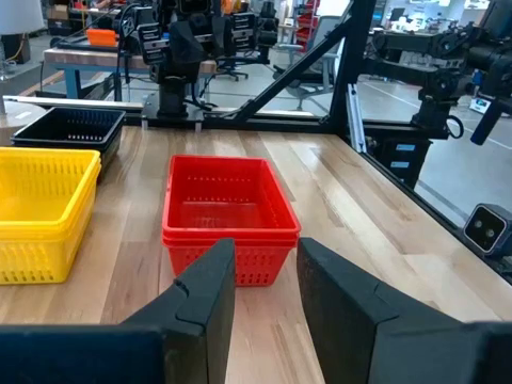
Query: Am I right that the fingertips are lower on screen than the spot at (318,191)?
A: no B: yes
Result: B: yes
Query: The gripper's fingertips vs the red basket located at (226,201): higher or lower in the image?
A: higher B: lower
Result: B: lower
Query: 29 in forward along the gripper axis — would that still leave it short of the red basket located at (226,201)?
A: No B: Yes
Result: A: No
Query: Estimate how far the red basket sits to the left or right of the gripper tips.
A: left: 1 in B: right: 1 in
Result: A: left: 1 in
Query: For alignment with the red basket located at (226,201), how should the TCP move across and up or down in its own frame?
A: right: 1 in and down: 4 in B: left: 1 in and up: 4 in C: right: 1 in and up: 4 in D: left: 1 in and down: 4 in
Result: D: left: 1 in and down: 4 in
